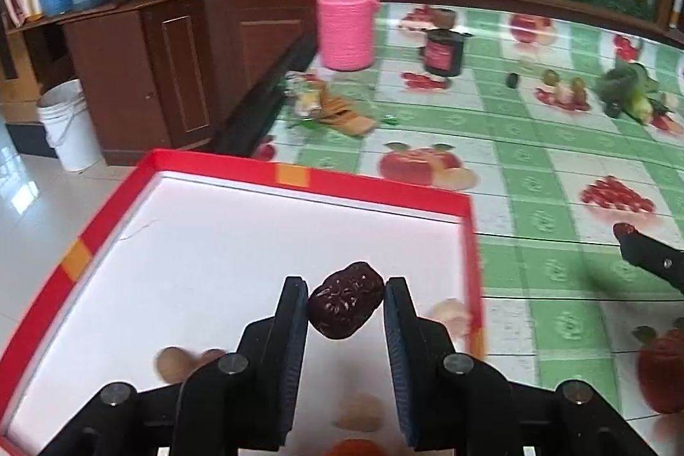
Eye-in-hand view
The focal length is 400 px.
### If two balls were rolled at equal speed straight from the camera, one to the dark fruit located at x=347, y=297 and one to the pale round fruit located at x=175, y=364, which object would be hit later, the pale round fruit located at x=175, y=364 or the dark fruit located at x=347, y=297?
the pale round fruit

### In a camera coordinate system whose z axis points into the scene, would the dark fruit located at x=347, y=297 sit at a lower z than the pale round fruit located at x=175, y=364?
yes

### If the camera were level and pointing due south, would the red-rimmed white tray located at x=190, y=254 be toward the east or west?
east

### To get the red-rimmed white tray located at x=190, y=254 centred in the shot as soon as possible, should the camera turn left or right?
left

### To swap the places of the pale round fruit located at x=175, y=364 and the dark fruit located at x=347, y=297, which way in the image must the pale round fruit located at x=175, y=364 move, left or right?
right

